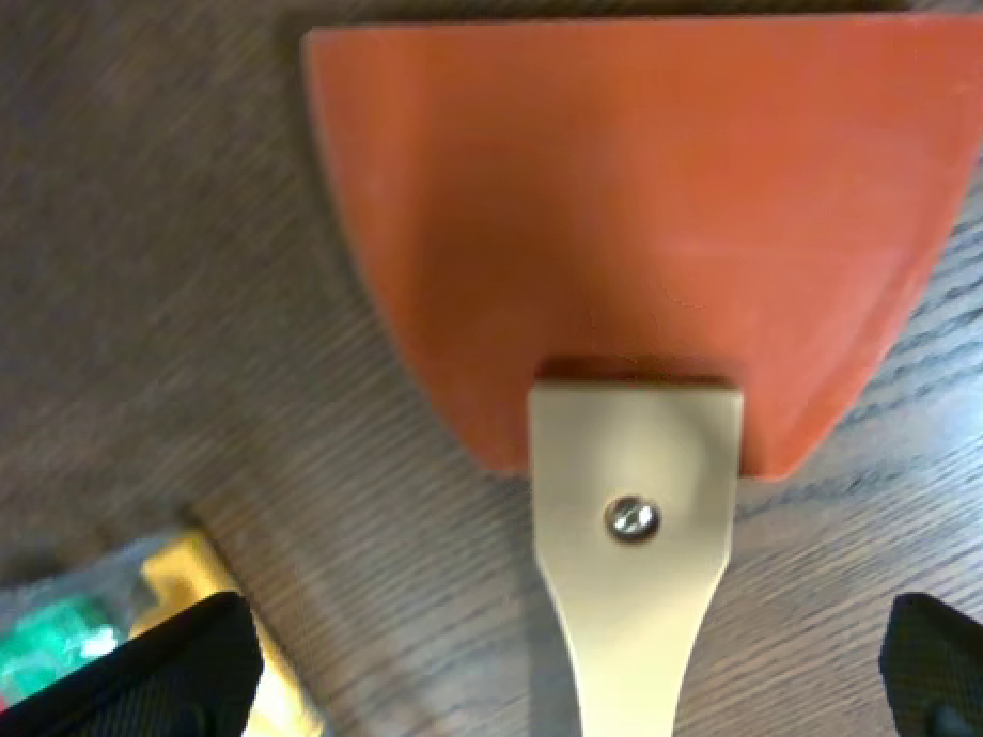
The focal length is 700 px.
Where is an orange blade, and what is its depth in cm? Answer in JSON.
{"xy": [646, 195], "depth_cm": 10.3}
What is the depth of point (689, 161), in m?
0.101
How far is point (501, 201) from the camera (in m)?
0.106
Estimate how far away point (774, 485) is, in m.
0.132
